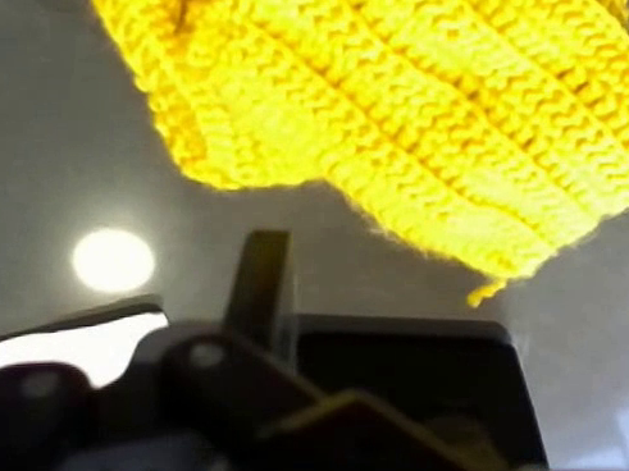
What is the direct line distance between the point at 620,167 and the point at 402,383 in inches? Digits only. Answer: 5.3
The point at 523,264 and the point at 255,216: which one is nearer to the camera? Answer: point at 523,264
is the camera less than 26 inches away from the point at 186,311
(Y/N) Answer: Y
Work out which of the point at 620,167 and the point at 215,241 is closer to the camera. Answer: point at 620,167
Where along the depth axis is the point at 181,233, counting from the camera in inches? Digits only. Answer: 15.0
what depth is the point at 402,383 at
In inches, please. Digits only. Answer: 15.3
